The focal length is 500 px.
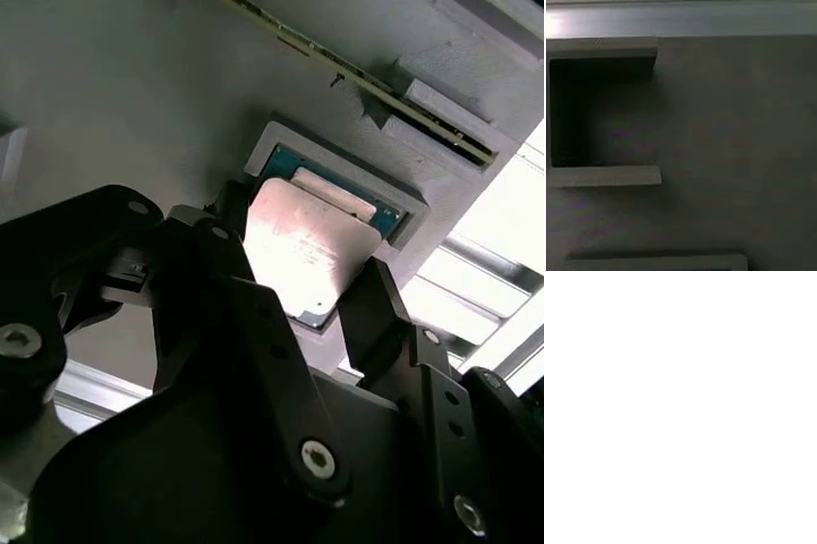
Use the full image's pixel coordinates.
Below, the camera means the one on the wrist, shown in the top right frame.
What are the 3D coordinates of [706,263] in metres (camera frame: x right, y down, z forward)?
(0.007, 0.040, 0.156)

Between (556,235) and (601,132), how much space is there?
0.04 meters

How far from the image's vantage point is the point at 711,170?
169mm

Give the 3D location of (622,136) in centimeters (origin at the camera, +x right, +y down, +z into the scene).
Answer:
(-2.0, 0.0, 16.6)

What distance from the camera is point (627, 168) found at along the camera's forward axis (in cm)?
12.7

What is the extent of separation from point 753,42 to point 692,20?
0.02 meters

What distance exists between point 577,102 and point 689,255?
0.207ft

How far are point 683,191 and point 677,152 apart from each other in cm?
1.3

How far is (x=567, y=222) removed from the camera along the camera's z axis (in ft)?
0.53

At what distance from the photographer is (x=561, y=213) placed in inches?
6.38

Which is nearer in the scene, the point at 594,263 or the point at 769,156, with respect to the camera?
the point at 594,263

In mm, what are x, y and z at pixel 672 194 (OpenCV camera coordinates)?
(-3, 20, 167)

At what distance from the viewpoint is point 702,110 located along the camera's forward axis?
0.17 meters

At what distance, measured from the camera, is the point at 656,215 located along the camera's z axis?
0.17 meters

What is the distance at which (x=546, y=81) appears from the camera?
0.409ft

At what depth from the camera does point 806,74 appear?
0.17 m

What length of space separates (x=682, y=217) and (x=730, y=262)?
0.073 ft

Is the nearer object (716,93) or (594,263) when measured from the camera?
(594,263)

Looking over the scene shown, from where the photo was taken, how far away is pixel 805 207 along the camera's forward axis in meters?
0.17
